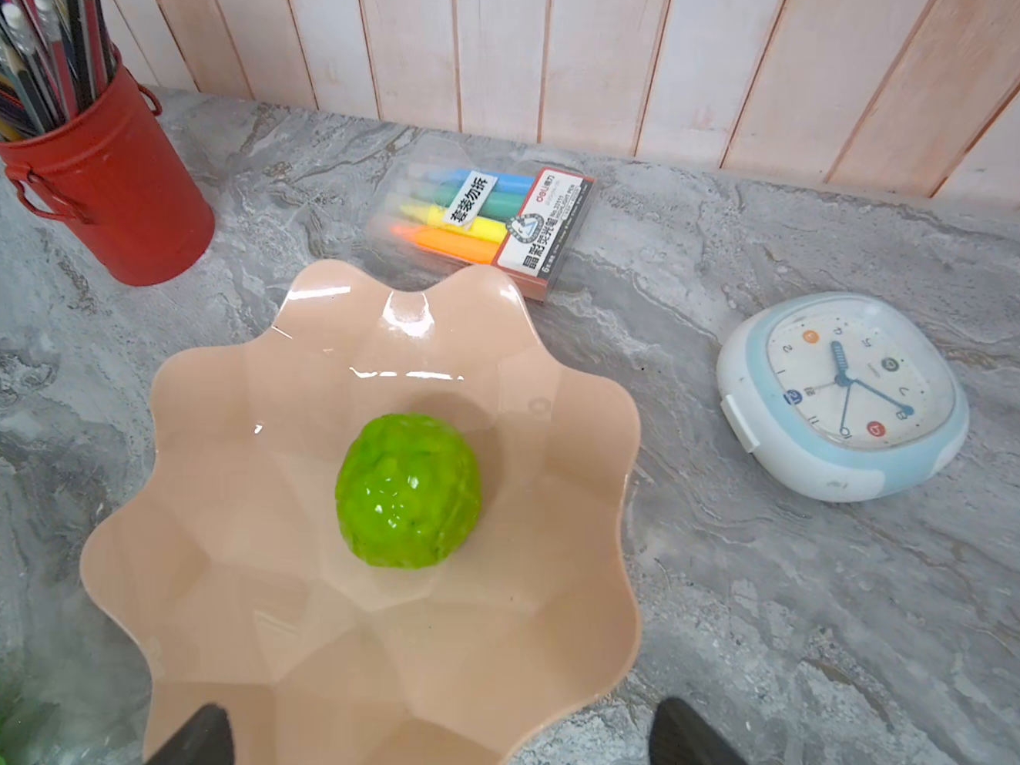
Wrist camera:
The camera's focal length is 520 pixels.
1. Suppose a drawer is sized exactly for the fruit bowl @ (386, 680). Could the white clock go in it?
Yes.
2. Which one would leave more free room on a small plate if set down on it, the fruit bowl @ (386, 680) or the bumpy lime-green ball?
The bumpy lime-green ball.
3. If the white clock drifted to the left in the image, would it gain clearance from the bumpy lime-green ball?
No.
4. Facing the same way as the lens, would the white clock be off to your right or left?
Right.
